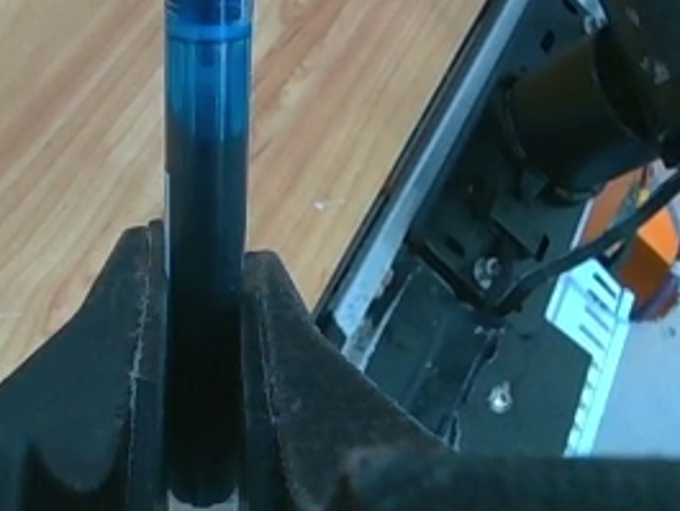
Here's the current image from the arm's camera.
Find the distance between point (x=558, y=496) and the camera. Round it. Answer: around 0.04 metres
What's the depth to point (x=334, y=417)? Round it. Answer: around 0.09 metres
Is the camera more than 0.3 metres away from point (x=609, y=368)? True or false? Answer: true
Which one is farther, camera-wise: point (x=635, y=26) or point (x=62, y=332)? Answer: point (x=635, y=26)
Taking depth into account, what's the distance between point (x=83, y=173) and point (x=62, y=332)? Round it. Answer: around 0.25 metres
